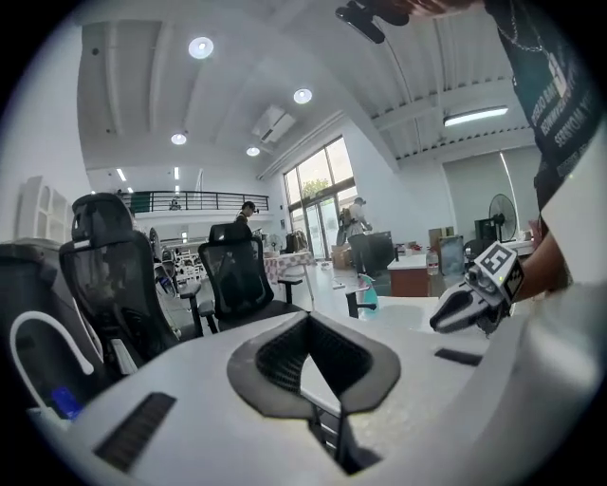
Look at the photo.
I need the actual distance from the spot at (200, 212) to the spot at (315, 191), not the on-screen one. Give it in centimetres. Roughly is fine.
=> Just about 467 cm.
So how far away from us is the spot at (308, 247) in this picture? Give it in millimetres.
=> 6265 mm or so.
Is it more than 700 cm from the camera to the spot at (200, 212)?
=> Nope.
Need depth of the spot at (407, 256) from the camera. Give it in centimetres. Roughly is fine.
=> About 176 cm.
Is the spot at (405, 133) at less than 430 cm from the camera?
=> Yep.
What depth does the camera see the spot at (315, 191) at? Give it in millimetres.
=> Depth: 5629 mm.
